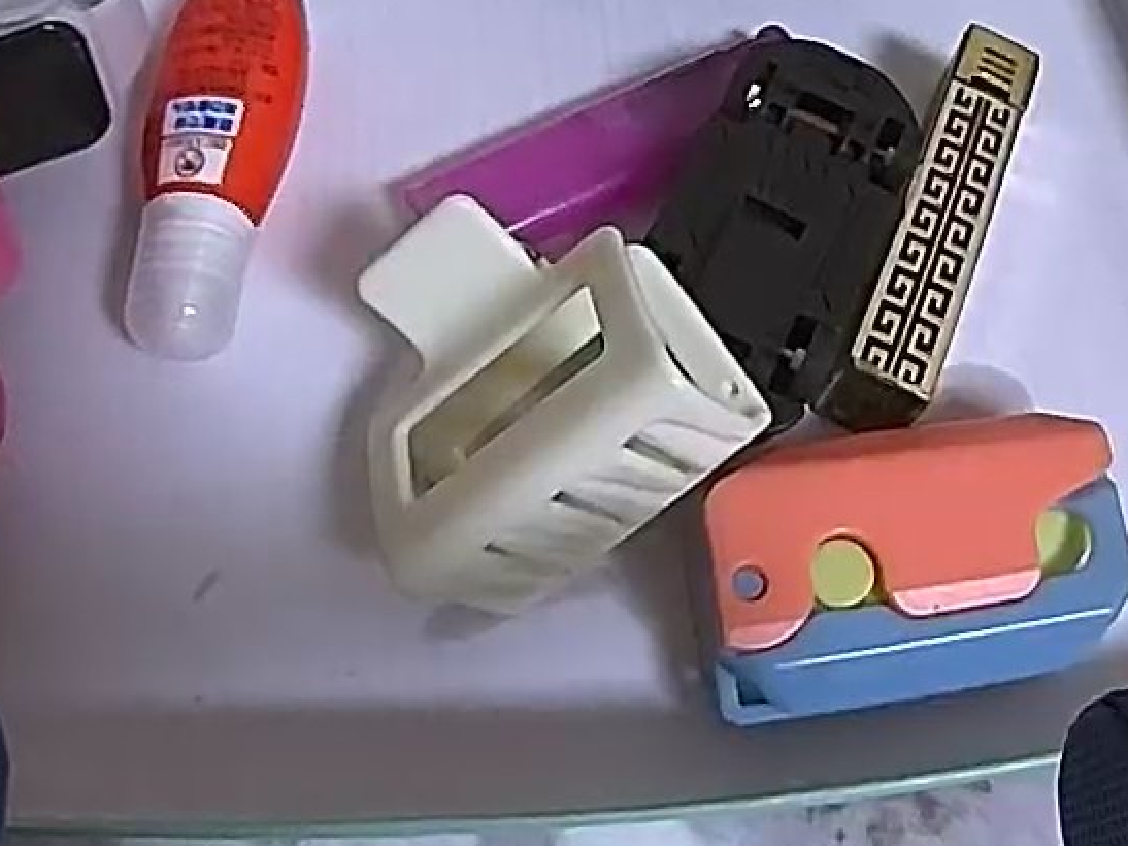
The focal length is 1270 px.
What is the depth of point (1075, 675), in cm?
19.2
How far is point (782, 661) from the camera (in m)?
0.173
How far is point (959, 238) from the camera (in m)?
0.203
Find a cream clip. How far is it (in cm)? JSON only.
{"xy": [553, 444], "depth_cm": 16.2}
